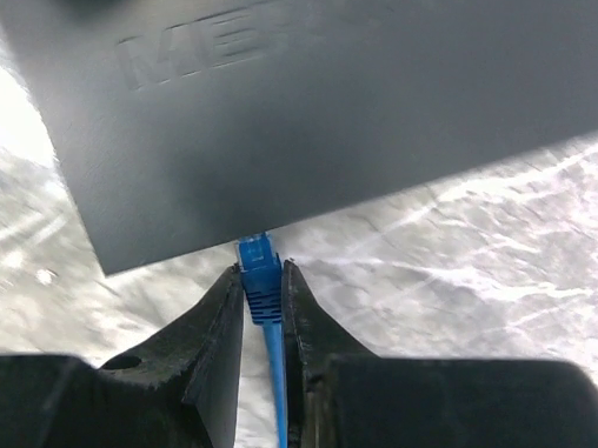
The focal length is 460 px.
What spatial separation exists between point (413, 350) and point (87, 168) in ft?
0.43

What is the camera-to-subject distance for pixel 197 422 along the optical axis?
0.07 m

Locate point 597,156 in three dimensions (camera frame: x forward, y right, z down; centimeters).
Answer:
(16.3, 10.3, -2.3)

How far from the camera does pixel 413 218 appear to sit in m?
0.16

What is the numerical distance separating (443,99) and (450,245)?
0.06 metres

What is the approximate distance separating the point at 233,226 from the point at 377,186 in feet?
0.15

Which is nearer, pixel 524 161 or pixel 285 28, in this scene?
pixel 285 28

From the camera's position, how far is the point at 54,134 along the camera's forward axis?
13.2cm

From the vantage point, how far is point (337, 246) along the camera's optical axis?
0.16 metres

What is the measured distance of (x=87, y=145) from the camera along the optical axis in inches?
5.26

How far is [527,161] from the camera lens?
159mm

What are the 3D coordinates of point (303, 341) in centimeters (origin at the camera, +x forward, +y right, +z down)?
(8.5, 0.1, 2.1)

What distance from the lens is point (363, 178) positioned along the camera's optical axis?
143 mm

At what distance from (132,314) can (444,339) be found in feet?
0.38

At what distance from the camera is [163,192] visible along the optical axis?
0.458 feet

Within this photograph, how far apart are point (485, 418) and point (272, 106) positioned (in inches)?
4.23

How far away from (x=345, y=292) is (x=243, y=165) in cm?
6.0

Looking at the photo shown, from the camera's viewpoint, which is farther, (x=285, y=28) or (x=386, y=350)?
(x=386, y=350)

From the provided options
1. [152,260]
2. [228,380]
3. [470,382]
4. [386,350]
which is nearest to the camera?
[470,382]

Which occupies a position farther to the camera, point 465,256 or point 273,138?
point 465,256

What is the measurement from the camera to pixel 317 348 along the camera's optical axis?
8.1 cm

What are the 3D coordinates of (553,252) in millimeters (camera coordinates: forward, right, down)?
(173, 93, 10)

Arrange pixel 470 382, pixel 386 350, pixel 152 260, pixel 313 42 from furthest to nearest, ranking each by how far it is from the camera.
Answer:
pixel 386 350 → pixel 152 260 → pixel 313 42 → pixel 470 382
